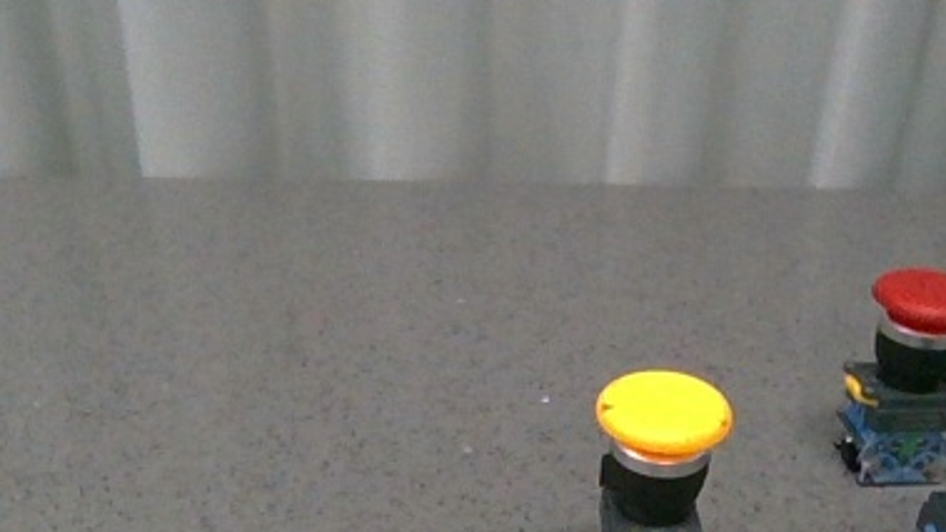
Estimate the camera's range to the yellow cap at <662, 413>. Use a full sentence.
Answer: From the viewpoint of this photo, the yellow cap at <662, 413> is 28.5 centimeters away.
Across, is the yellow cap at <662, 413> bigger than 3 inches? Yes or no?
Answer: no
